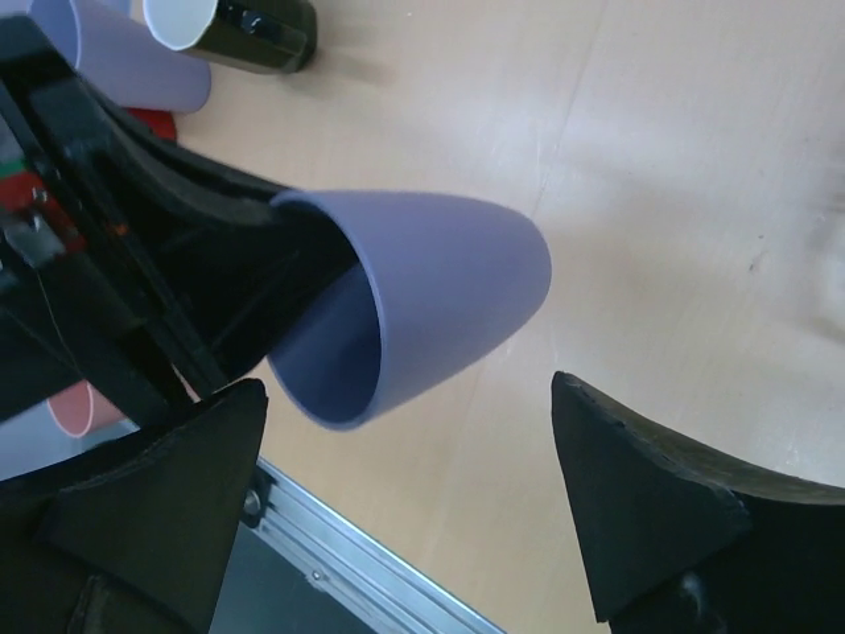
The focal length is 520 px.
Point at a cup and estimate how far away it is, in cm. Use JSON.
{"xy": [436, 284], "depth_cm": 15.5}
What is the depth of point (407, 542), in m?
0.46
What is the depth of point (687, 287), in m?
0.32
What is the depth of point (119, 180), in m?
0.11
